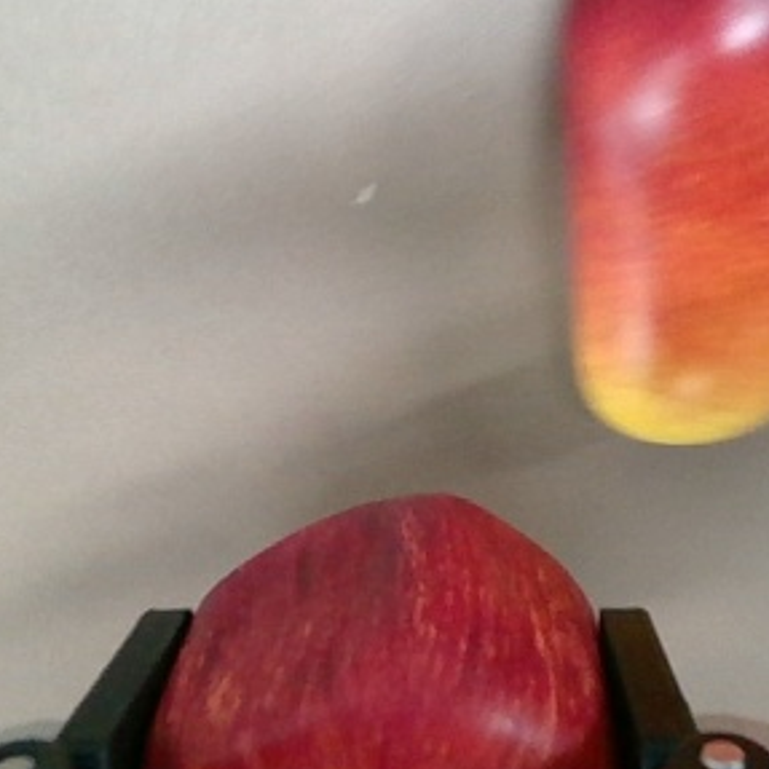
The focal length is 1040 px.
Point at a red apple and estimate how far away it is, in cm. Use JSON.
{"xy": [381, 722], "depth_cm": 12.1}
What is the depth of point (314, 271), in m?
0.232
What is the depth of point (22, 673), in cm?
25.6
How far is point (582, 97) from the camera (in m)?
0.188
